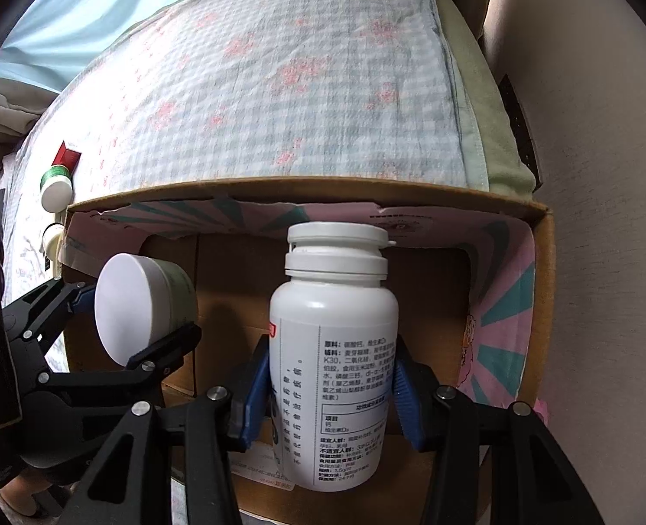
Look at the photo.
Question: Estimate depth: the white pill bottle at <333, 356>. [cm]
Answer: 8.3cm.

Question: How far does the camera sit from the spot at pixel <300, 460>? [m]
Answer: 0.084m.

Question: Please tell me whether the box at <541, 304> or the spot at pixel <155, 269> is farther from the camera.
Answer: The spot at pixel <155, 269>.

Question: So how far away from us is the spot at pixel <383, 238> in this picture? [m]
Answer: 0.097m.

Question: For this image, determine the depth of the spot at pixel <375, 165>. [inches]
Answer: 7.5in.

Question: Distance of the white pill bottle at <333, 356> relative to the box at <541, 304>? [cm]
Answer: 8.0cm.

